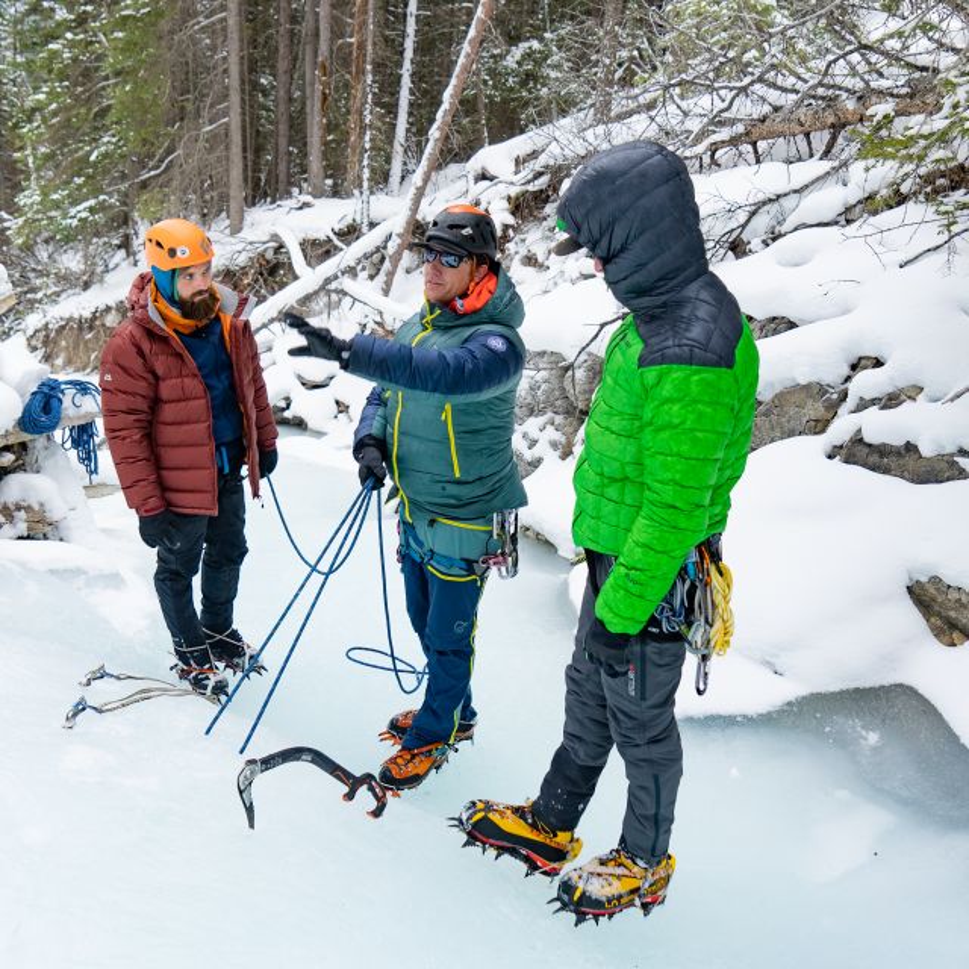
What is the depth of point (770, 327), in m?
5.54
